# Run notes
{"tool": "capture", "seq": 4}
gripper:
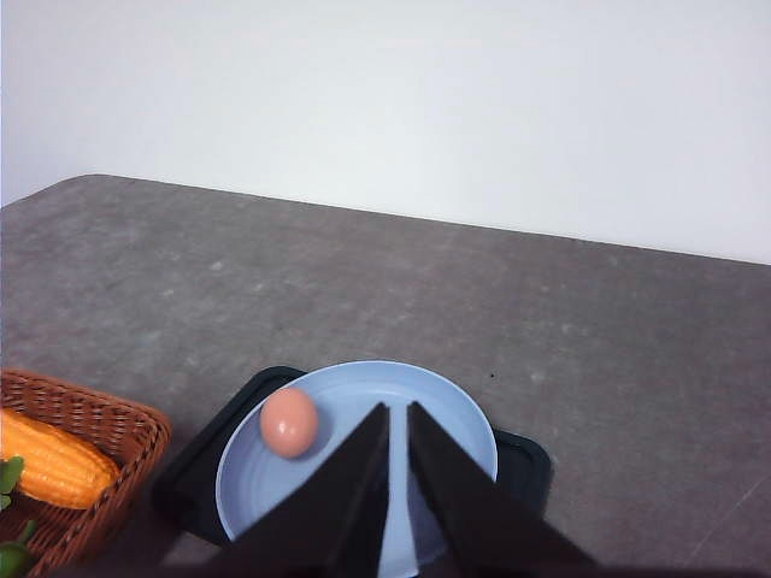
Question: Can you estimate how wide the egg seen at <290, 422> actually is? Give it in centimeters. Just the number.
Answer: 4.4

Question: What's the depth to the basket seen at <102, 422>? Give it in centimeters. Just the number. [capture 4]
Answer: 40.6

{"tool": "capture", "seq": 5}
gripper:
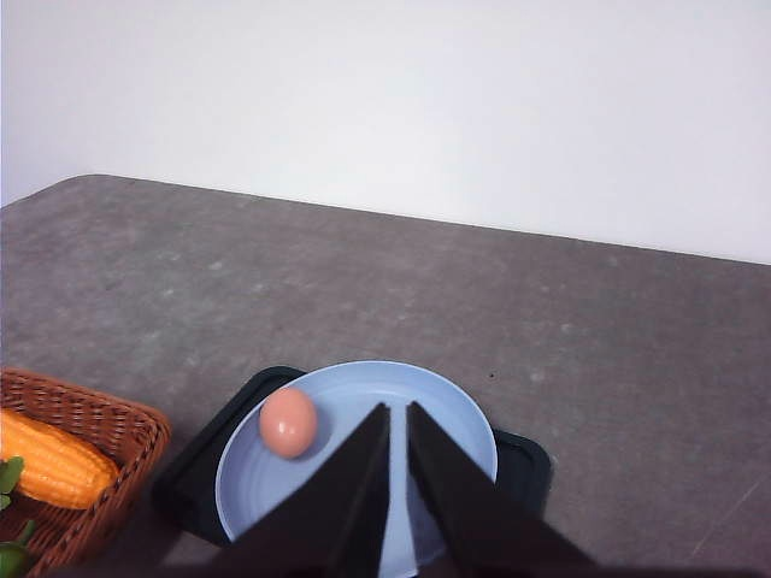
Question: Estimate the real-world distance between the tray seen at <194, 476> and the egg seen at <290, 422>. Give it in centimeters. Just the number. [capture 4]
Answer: 8.7

